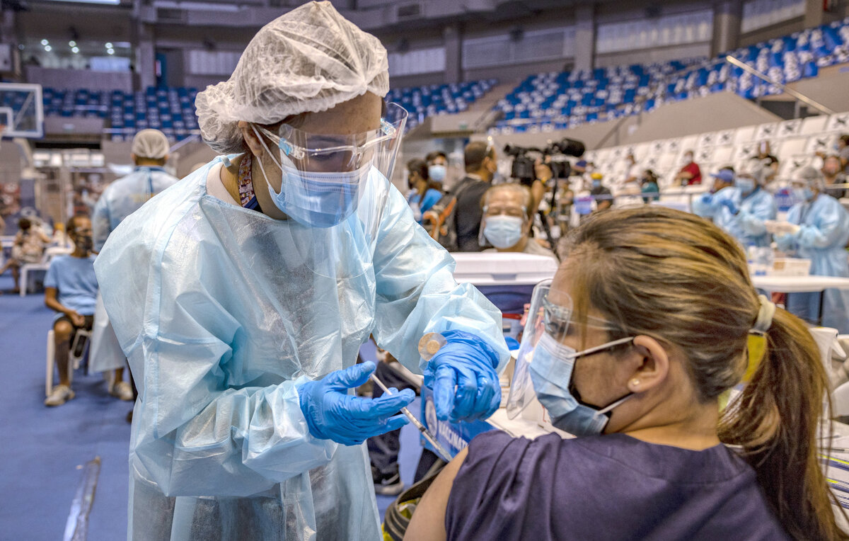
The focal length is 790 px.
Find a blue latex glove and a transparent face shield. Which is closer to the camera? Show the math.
Blue latex glove: pixel (349, 408), depth ≈ 82.5 cm
Transparent face shield: pixel (332, 190), depth ≈ 92.9 cm
Compare the depths: 82.5 < 92.9
Closer to the camera: blue latex glove
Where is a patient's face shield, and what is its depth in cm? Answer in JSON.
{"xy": [555, 326], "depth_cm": 85.6}
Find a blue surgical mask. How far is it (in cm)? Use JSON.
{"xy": [559, 384], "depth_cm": 85.1}
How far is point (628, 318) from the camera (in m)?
0.775
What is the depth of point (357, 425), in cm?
84.4
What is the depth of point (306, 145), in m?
0.892
